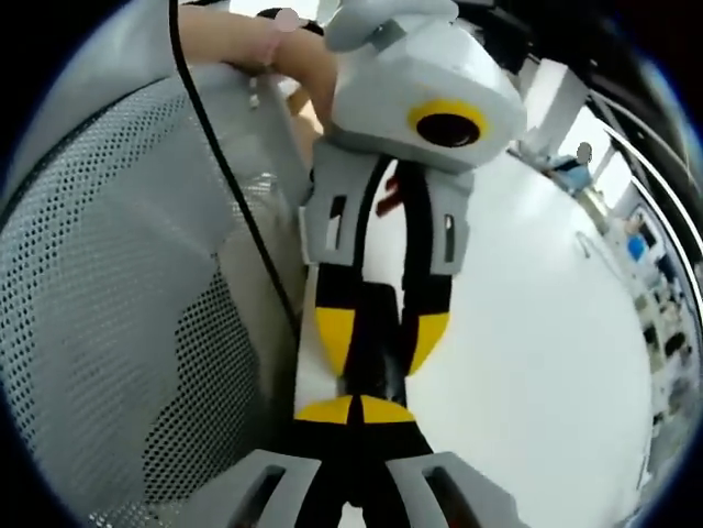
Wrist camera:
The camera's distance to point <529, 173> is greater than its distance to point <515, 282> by 332 mm.
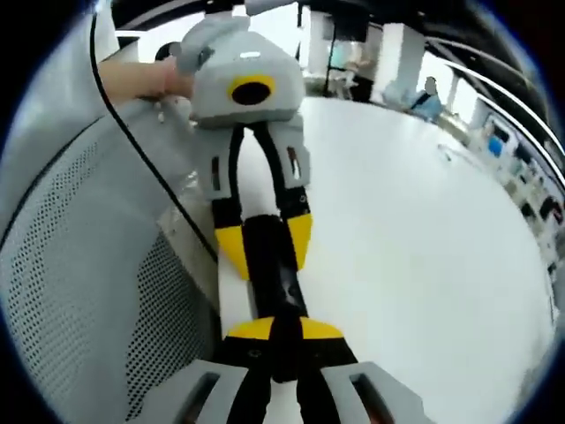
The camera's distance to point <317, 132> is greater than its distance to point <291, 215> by 222 mm.
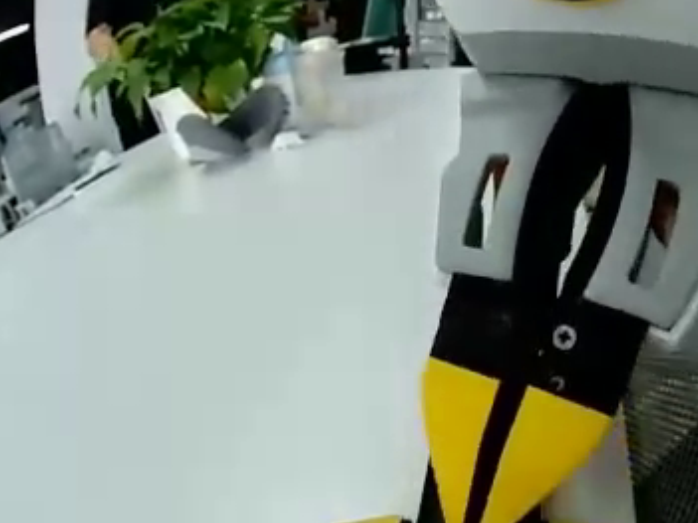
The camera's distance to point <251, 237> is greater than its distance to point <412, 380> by 161 mm.
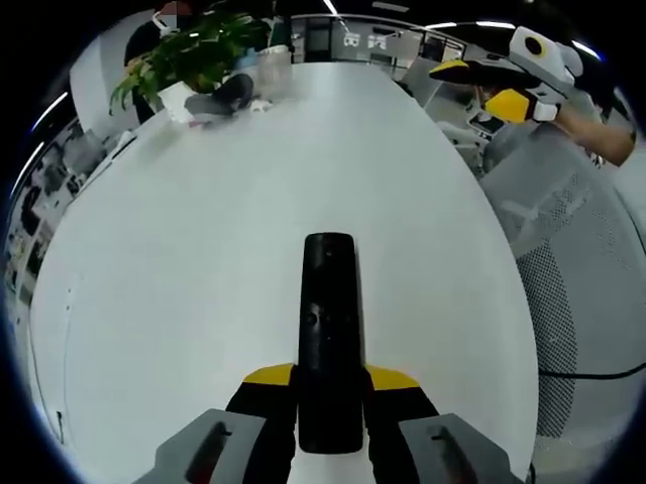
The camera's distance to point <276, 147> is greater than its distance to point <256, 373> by 167 mm.
